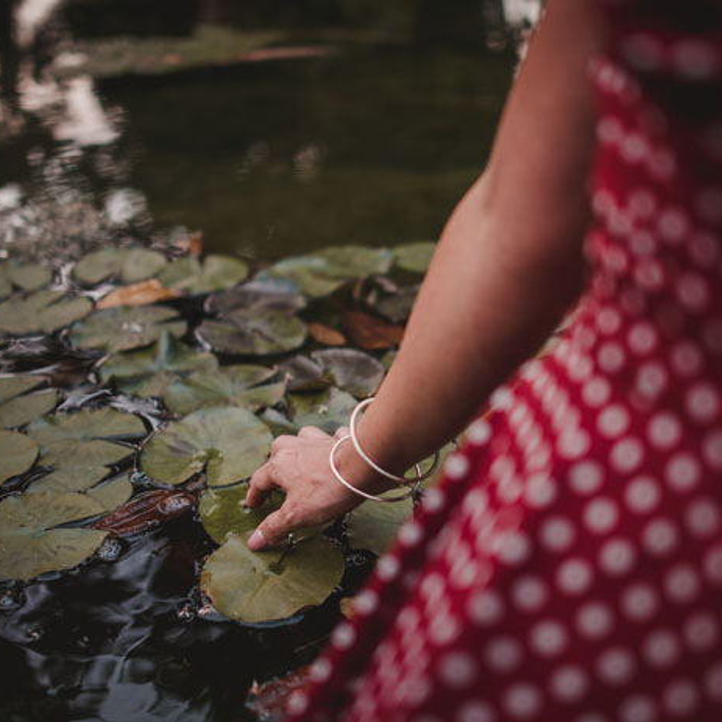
Comparing the orange leaf on water near (136, 295) and point (632, 619), the more distant object is the orange leaf on water near (136, 295).
The distance between the lens and the silver bangle bracelet near (356, 488) is 56.0cm.
Taking depth into account, point (632, 619) and the green lily pad near (25, 537) are 56.4cm apart.
Of the green lily pad near (25, 537) and point (507, 208), the camera is farther from the green lily pad near (25, 537).
In this photo, of the brown leaf on water near (147, 512) and point (24, 713), the more distant one is the brown leaf on water near (147, 512).
Straight-line distance, the silver bangle bracelet near (356, 488) to the orange leaf on water near (136, 295): 58.6cm.
Point (708, 456) is at a depth of 32.1cm.
